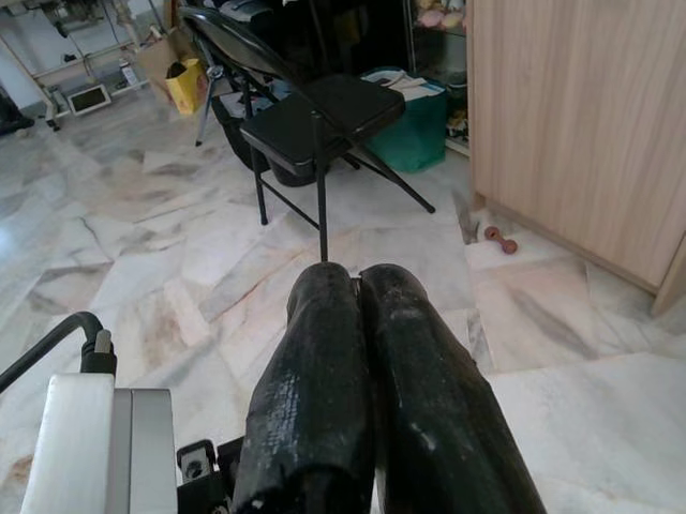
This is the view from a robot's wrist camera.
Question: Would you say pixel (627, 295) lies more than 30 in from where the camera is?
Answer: yes

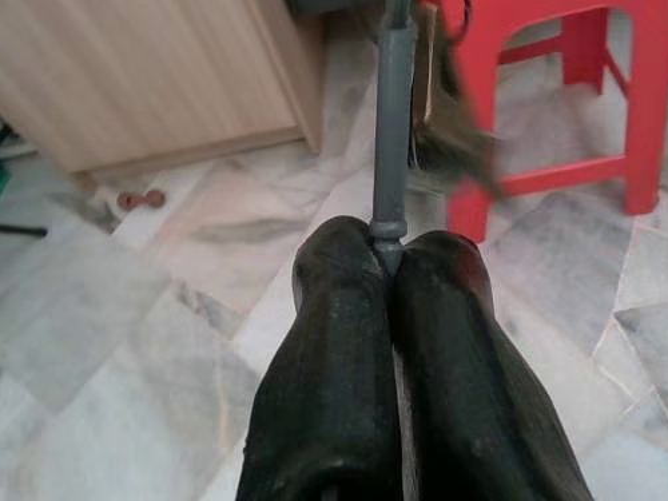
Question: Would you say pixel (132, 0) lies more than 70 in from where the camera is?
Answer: no

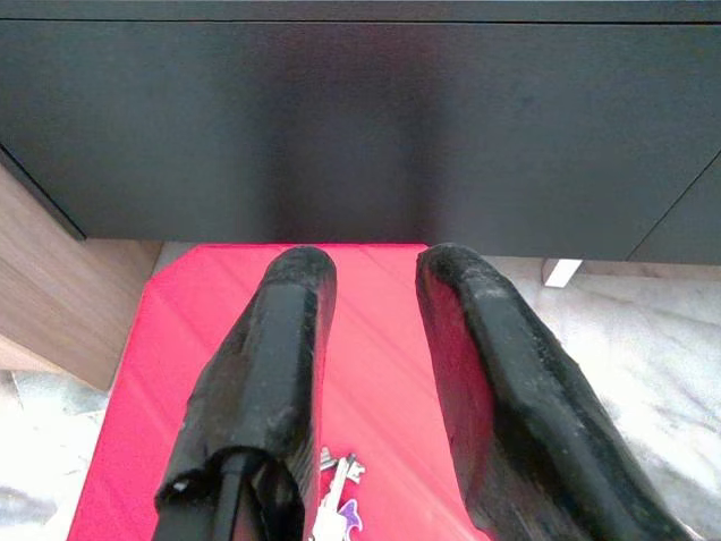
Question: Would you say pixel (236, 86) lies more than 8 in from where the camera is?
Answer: yes

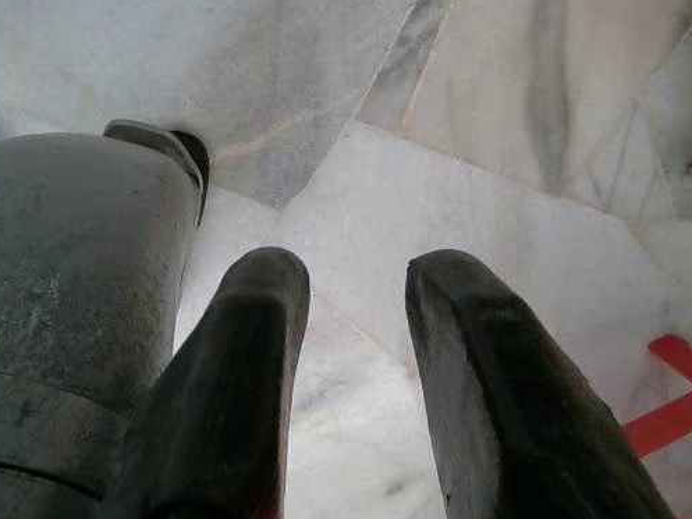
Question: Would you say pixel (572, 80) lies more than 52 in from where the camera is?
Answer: no

